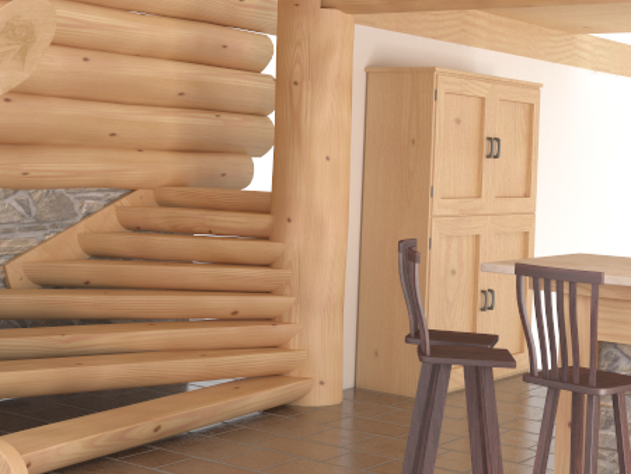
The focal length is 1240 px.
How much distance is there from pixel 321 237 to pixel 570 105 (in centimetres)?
473

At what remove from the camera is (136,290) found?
8.51 m

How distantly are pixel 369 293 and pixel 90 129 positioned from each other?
2.42 metres

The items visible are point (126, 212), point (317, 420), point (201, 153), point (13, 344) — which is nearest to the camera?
point (13, 344)

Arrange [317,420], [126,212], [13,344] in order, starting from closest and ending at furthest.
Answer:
1. [13,344]
2. [317,420]
3. [126,212]

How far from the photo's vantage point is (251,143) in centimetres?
1019

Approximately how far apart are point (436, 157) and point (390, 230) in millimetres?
647

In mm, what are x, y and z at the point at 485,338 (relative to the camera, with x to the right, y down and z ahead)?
(842, 500, 6307)

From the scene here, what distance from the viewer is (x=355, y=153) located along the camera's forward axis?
930 centimetres

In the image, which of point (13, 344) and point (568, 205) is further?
point (568, 205)

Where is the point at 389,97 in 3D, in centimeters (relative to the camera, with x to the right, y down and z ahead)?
(54, -104, 924)

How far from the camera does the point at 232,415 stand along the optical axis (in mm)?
7888

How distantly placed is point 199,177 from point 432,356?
4.37 metres

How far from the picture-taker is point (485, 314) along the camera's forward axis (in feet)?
32.5

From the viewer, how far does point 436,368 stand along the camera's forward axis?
5.91m

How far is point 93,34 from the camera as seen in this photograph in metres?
8.60

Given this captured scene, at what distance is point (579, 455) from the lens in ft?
18.1

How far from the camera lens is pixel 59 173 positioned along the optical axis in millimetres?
8449

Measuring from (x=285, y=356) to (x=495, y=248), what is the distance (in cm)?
236

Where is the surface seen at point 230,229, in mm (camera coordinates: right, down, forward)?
(-609, -56, 8901)

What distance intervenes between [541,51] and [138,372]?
5989 mm

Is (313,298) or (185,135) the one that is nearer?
(313,298)
